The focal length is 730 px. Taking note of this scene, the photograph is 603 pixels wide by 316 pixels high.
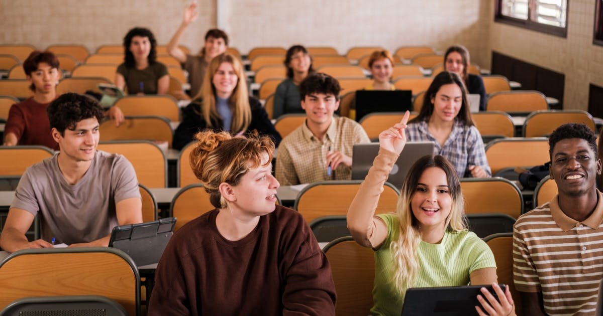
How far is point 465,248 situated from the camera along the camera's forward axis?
2479mm

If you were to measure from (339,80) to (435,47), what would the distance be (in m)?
4.76

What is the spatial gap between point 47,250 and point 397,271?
1192mm

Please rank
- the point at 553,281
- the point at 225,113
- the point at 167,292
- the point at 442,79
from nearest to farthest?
the point at 167,292 → the point at 553,281 → the point at 442,79 → the point at 225,113

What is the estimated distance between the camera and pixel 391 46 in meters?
11.0

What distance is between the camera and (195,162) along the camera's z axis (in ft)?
7.42

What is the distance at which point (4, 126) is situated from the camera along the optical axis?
5.43m

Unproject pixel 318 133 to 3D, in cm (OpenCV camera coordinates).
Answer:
(9, -14, 405)

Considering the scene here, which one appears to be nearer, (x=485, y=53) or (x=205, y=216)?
(x=205, y=216)

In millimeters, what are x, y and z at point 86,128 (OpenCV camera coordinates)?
(-914, -125, 3078)

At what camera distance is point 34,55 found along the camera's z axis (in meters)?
4.79

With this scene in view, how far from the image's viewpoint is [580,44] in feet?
24.6

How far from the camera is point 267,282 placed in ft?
7.25

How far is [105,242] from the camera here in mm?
3002

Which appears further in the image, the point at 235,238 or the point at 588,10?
the point at 588,10

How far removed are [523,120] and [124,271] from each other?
3906mm

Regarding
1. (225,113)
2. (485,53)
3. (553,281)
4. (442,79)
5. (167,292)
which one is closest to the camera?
(167,292)

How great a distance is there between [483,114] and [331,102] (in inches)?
62.6

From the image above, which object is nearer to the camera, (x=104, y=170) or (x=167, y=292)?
(x=167, y=292)

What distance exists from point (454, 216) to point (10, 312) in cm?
151

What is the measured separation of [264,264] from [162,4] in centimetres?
925

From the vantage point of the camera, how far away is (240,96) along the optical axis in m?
4.76

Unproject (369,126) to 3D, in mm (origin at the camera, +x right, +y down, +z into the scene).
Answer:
(470, -219, 5047)
